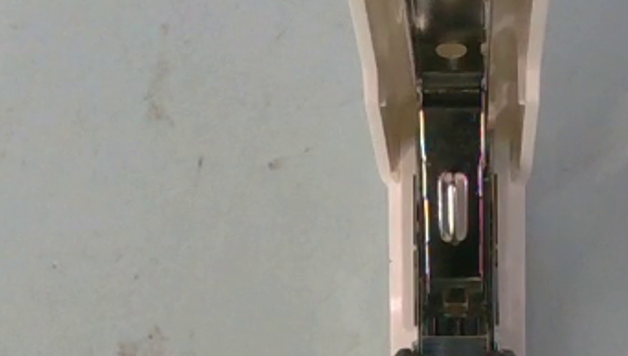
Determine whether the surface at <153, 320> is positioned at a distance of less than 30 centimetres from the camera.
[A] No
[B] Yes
B
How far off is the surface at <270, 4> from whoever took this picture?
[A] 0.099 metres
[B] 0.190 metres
B
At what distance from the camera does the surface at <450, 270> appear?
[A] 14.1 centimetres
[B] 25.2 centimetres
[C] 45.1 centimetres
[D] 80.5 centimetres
A
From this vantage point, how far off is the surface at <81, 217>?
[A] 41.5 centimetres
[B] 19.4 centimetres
B
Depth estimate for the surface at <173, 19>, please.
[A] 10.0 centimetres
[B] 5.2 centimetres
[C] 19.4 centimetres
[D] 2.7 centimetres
C
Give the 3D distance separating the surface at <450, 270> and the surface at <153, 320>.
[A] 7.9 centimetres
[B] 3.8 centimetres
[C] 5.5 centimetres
A
